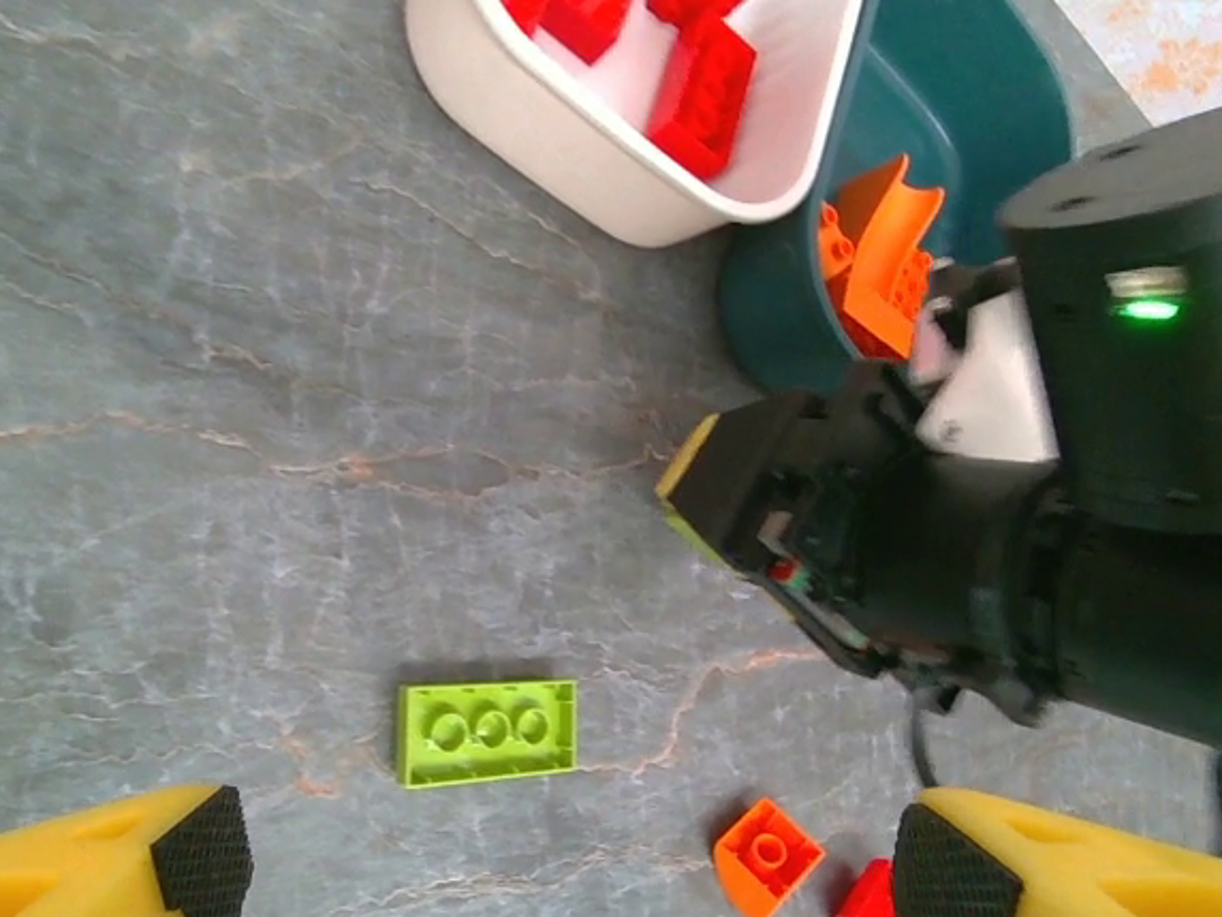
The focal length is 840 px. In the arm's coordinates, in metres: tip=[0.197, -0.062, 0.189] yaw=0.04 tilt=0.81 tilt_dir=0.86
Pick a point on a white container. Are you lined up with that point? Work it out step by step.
White container: at (562, 118)
Where the gripper would land if it went straight down: (215, 693)
Error right in the image ~ 0.091 m
Error up in the image ~ 0.180 m
Image right, in the arm's axes = (cos(yaw), sin(yaw)) = (cos(0.04), sin(0.04)) = (0.999, 0.040)
Image up, in the arm's axes = (-sin(yaw), cos(yaw)) = (-0.040, 0.999)
Move = error right * image right + error up * image up = 0.091 * (0.999, 0.040) + 0.180 * (-0.040, 0.999) = (0.084, 0.183) m
Target = tip + move = (0.197, -0.062) + (0.084, 0.183) = (0.281, 0.121) m
Distance to move = sqrt(0.084**2 + 0.183**2) = 0.201 m
Lined up (within 0.02 m)? 0.201 >= 0.02, so no
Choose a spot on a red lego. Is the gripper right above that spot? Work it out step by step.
Red lego: at (695, 116)
Where the gripper would land if it went straight down: (215, 693)
Error right in the image ~ 0.177 m
Error up in the image ~ 0.224 m
Image right, in the arm's axes = (cos(yaw), sin(yaw)) = (cos(0.04), sin(0.04)) = (0.999, 0.040)
Image up, in the arm's axes = (-sin(yaw), cos(yaw)) = (-0.040, 0.999)
Move = error right * image right + error up * image up = 0.177 * (0.999, 0.040) + 0.224 * (-0.040, 0.999) = (0.168, 0.231) m
Target = tip + move = (0.197, -0.062) + (0.168, 0.231) = (0.365, 0.169) m
Distance to move = sqrt(0.168**2 + 0.231**2) = 0.286 m
Lined up (within 0.02 m)? 0.286 >= 0.02, so no
